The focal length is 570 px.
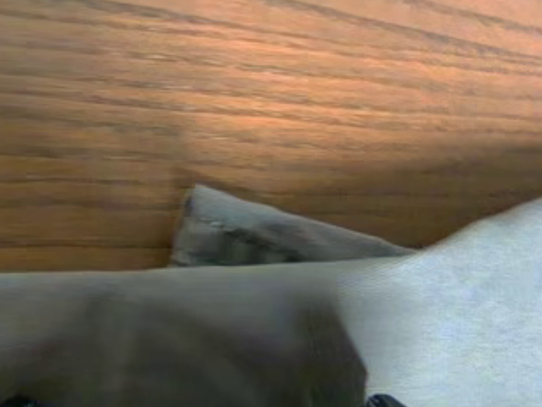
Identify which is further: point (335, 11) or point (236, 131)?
point (335, 11)

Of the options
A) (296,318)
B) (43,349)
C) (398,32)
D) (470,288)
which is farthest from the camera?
(398,32)

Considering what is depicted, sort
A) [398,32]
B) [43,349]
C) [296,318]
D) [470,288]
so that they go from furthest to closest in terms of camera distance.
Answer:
1. [398,32]
2. [470,288]
3. [296,318]
4. [43,349]

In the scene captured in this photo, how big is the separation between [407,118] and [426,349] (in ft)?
0.199

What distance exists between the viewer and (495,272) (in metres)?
0.147

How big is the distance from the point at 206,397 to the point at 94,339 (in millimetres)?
24

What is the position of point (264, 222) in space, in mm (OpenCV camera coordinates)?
(-2, 4, 126)

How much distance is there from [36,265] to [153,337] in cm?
2.6

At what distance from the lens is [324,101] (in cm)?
14.6

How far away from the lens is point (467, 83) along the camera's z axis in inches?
6.77

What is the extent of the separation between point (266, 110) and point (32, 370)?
0.078 metres

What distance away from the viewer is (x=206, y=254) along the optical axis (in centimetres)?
11.8

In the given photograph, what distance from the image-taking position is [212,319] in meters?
0.110

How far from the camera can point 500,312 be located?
145 mm

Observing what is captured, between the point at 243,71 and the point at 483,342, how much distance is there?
3.37 inches

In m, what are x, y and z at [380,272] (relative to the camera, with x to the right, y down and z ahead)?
(0.024, 0.015, 0.130)

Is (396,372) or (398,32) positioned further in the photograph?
(398,32)

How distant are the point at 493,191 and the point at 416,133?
1.08 inches

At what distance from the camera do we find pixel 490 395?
0.139 meters

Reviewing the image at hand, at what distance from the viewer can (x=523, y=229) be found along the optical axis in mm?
156

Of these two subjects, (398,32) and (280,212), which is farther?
(398,32)

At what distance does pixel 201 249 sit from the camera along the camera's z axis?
0.118 metres

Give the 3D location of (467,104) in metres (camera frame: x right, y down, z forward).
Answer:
(0.054, -0.027, 0.169)
